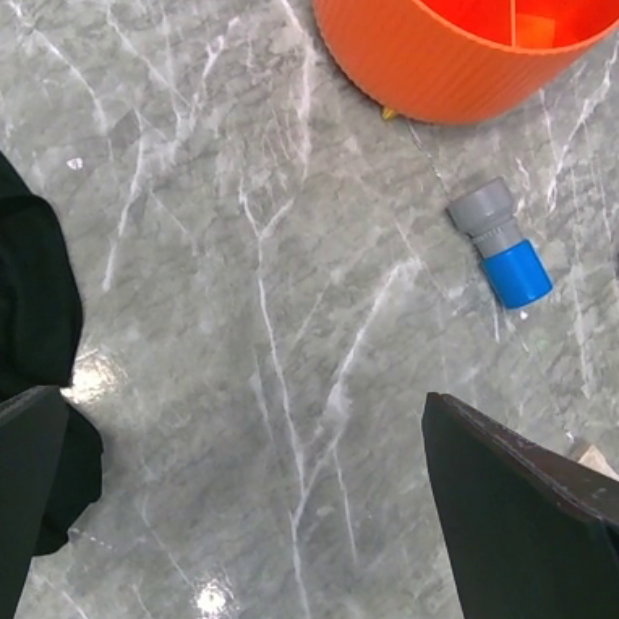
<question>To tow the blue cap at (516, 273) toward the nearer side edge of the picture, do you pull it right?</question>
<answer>yes</answer>
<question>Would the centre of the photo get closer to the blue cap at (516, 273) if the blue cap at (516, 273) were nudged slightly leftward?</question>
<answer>yes</answer>
